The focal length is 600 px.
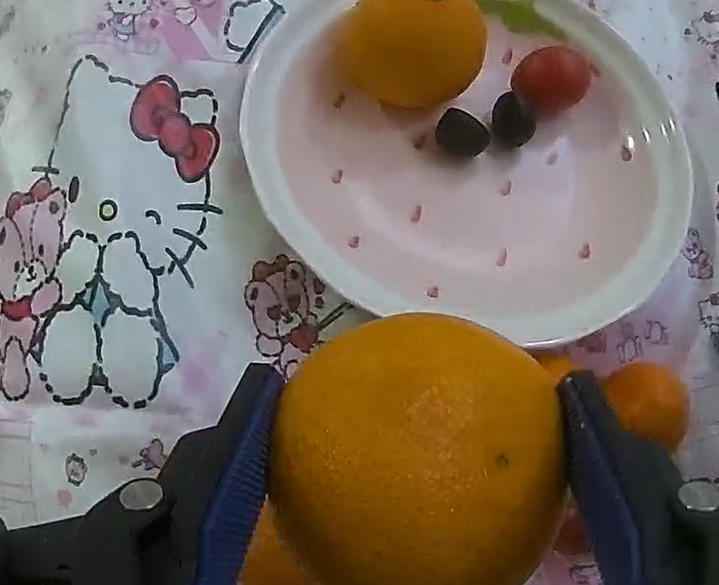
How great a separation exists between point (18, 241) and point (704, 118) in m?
0.33

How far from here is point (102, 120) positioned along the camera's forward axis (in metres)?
0.22

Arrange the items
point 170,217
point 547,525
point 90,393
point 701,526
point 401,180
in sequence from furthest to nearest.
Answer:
point 401,180
point 170,217
point 90,393
point 547,525
point 701,526

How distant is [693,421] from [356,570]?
0.19 m

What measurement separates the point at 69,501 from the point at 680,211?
27.0 cm

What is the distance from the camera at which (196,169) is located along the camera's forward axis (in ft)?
0.76

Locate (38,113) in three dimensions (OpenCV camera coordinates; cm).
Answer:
(-14.2, -7.3, 22.4)

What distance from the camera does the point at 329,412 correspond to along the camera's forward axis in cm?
10.3

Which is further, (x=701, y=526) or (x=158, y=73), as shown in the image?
(x=158, y=73)

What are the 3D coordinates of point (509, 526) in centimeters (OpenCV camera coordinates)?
(2.5, 4.1, 9.6)

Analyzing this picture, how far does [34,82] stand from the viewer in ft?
0.75

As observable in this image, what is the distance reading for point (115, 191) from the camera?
0.21m

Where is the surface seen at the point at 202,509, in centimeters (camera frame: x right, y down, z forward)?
(-2.3, 3.2, 8.1)

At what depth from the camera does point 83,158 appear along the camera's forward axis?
214mm

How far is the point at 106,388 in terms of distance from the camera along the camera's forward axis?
0.20 m

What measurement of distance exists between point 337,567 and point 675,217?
0.21 m

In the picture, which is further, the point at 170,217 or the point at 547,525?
the point at 170,217

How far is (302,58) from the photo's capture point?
0.25 metres

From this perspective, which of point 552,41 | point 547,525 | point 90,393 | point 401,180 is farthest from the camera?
point 552,41

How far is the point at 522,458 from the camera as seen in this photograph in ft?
0.33

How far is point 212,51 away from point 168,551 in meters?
0.23

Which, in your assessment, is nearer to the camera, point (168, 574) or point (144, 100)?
point (168, 574)
